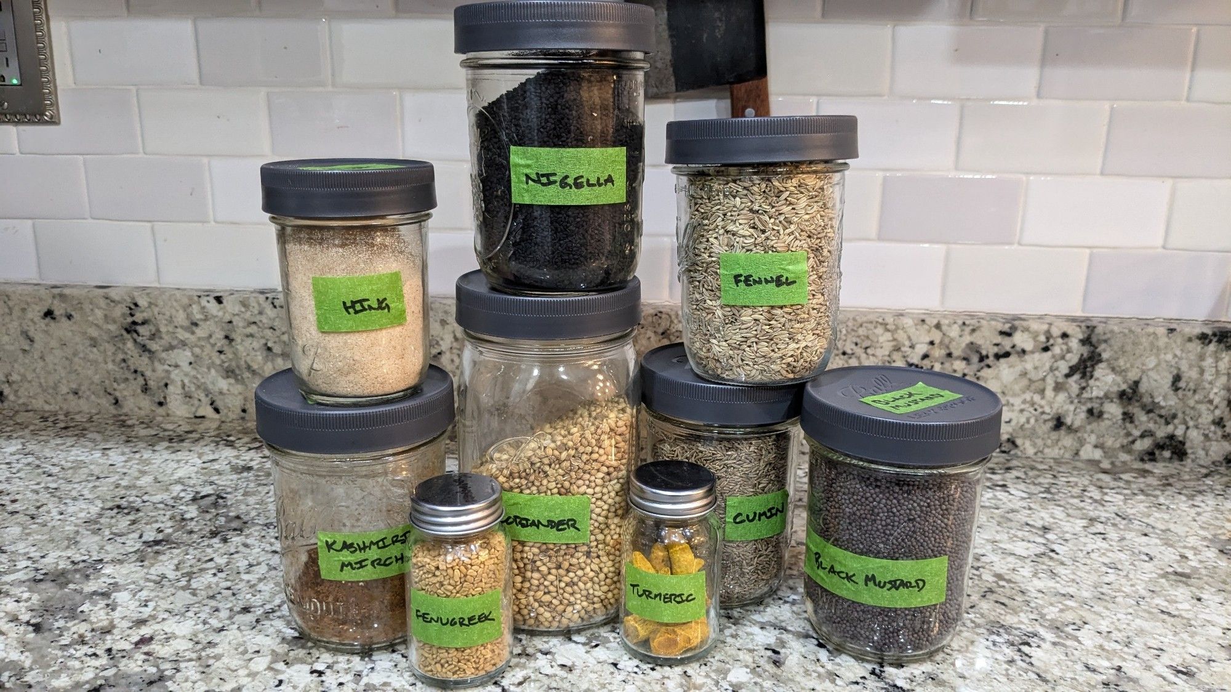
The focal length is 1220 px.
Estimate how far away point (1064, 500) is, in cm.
73.7
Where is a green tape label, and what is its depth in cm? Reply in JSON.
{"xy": [875, 576], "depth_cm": 55.8}
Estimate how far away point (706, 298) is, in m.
0.595
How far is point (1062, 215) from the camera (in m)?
0.749
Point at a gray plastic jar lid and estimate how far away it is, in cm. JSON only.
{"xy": [351, 420], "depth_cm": 55.6}
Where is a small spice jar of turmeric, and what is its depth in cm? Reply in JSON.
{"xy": [672, 563], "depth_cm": 56.4}
